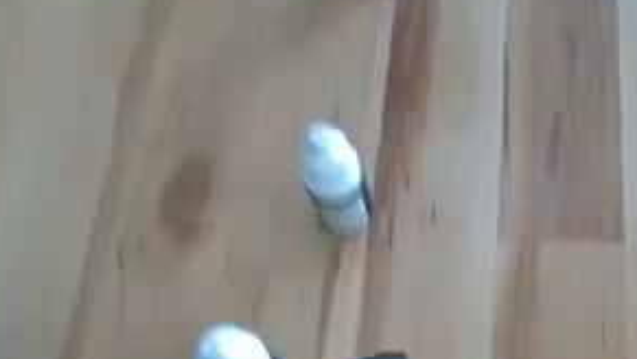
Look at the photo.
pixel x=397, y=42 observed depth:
28 centimeters
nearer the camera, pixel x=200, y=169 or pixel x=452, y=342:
pixel x=452, y=342
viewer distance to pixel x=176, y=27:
30 centimeters
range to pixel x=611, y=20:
27 centimeters
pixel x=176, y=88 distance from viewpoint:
29 centimeters
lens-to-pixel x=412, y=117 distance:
26 centimeters
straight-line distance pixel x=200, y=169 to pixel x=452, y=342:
11 centimeters
